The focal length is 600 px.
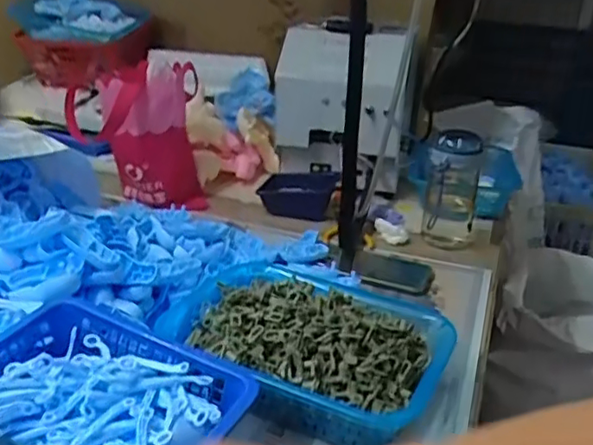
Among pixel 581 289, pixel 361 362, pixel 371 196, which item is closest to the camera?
pixel 361 362

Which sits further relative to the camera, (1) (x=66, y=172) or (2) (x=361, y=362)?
(1) (x=66, y=172)

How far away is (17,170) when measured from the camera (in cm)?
82.9

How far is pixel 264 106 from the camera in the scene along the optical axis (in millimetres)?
1197

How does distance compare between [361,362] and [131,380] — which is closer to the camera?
[131,380]

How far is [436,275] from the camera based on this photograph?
80.5 cm

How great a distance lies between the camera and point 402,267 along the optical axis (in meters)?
0.826

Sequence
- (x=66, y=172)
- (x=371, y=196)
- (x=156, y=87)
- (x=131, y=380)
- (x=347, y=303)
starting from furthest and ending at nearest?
(x=371, y=196) > (x=156, y=87) > (x=66, y=172) > (x=347, y=303) > (x=131, y=380)

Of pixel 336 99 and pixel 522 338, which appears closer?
pixel 336 99

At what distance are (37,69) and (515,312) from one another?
1.206m

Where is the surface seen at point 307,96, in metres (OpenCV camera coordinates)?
(0.019, -0.223, 1.062)

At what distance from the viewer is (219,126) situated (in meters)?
1.163

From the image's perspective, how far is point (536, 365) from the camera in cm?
121.6

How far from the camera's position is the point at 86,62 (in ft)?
4.226

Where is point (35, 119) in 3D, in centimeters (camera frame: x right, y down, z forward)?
(-58.0, -22.9, 132.8)

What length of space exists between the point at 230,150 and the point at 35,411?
2.647ft

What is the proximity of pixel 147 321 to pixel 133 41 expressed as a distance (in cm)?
88.2

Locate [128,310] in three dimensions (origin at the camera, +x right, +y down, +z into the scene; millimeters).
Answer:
(-172, 90, 611)

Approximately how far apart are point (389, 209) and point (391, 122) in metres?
0.170

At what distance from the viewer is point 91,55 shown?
4.158 feet

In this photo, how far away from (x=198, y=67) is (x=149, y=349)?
0.999 m

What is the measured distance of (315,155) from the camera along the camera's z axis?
3.646 ft

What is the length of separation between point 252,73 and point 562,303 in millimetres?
883
